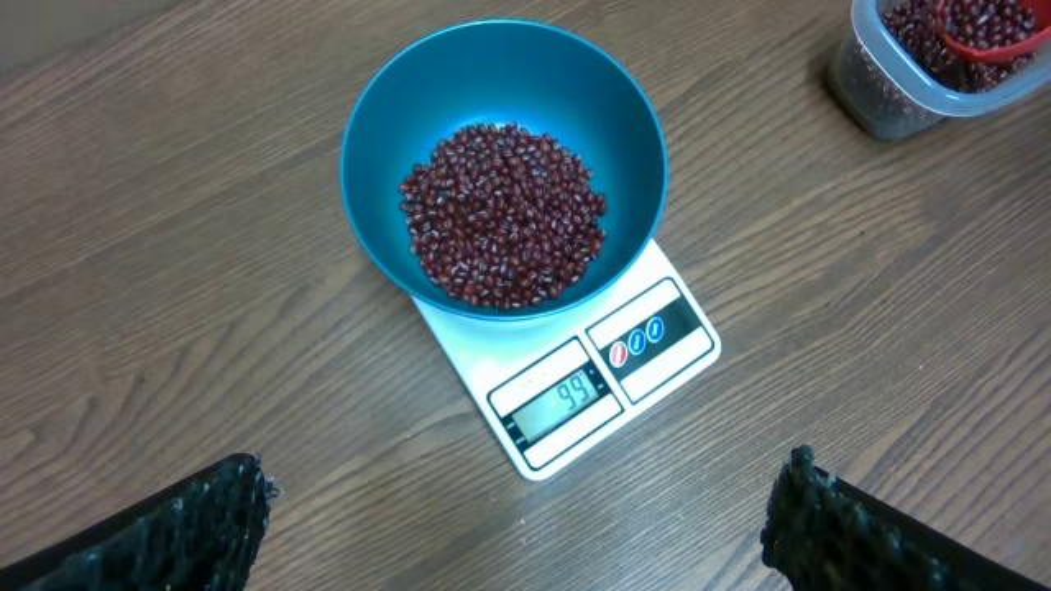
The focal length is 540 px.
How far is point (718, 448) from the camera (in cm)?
34.1
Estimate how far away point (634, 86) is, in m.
0.283
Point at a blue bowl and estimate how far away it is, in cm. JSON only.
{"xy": [498, 73], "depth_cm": 31.9}
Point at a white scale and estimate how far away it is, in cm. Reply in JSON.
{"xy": [567, 371], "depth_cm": 32.9}
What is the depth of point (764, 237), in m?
0.380
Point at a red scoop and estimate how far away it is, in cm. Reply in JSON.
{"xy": [1002, 54], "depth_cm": 36.9}
